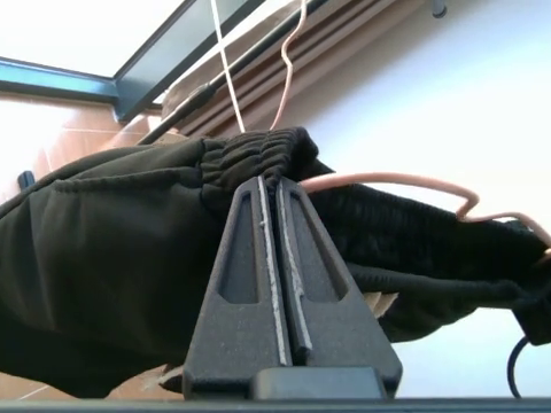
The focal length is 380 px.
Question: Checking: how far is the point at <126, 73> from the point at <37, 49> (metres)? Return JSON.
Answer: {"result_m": 0.33}

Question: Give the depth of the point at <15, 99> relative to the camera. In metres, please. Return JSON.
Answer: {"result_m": 1.20}

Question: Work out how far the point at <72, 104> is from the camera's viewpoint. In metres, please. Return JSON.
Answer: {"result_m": 1.38}

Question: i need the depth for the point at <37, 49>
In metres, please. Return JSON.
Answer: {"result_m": 1.27}

